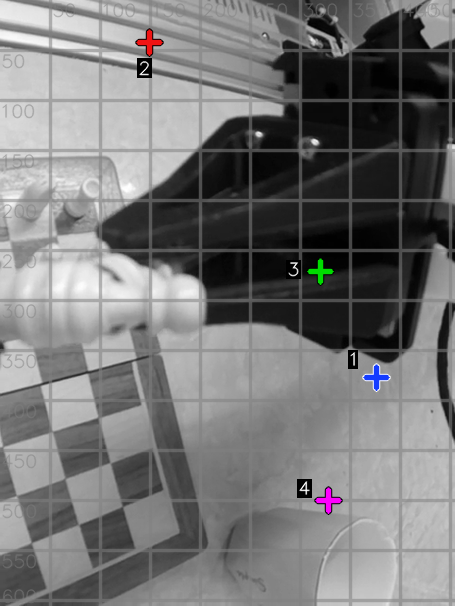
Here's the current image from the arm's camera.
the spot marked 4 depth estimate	42.9 cm
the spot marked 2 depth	40.1 cm
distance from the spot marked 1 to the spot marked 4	14.6 cm
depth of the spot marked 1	50.6 cm
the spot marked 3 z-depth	13.2 cm
